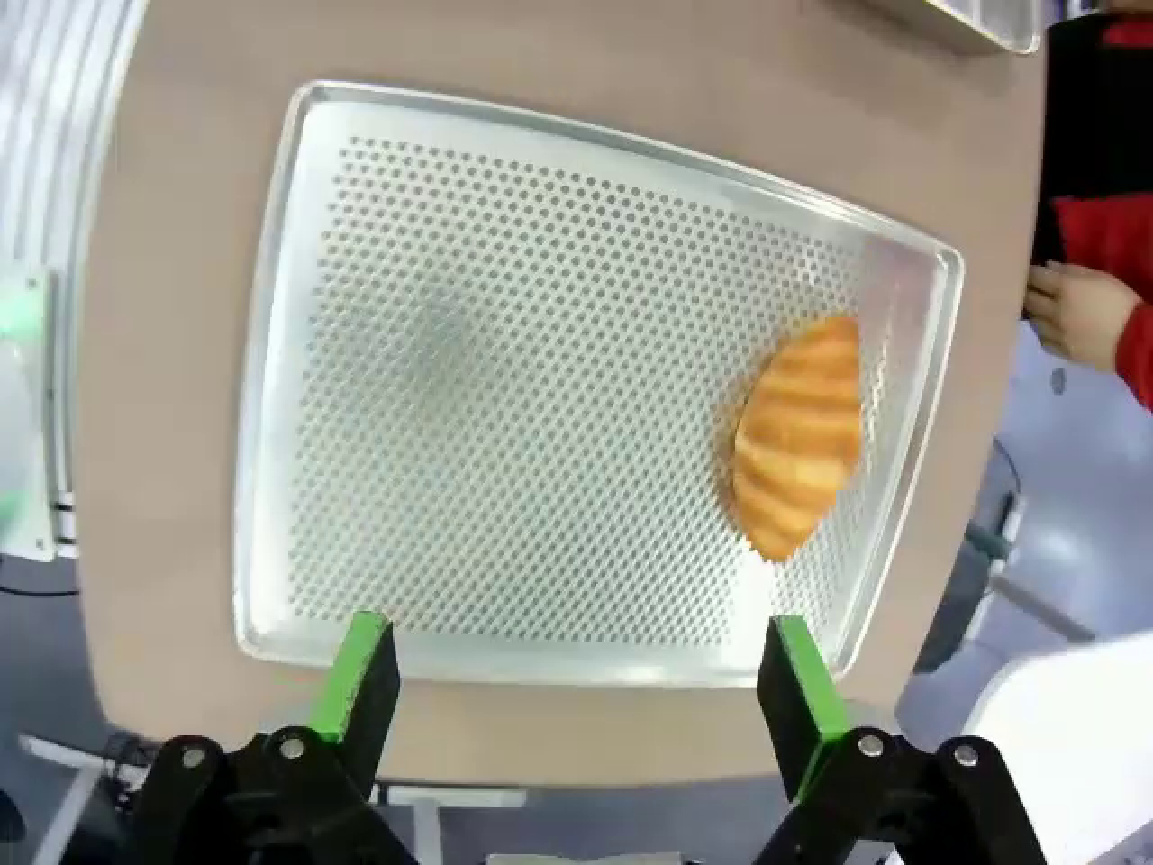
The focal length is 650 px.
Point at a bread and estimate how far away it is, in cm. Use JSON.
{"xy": [798, 431], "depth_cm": 33.0}
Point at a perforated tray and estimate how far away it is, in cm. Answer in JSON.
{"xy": [517, 310], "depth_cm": 32.6}
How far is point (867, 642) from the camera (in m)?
0.441
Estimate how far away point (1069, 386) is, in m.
1.585
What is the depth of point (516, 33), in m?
0.288
